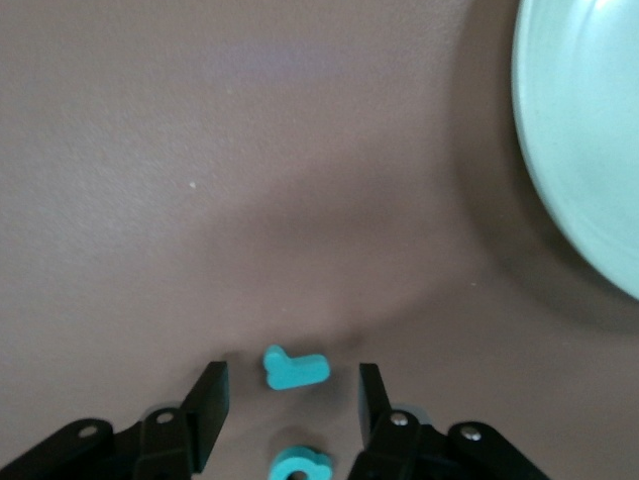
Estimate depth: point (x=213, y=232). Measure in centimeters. 15.9 centimeters
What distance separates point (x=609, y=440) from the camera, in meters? 0.180 meters
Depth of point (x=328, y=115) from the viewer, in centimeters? 15.7 centimeters
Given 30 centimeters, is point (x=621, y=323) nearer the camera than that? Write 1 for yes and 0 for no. 1
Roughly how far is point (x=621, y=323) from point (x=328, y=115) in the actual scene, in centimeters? 15.9 centimeters
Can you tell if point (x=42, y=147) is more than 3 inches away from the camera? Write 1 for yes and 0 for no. 1
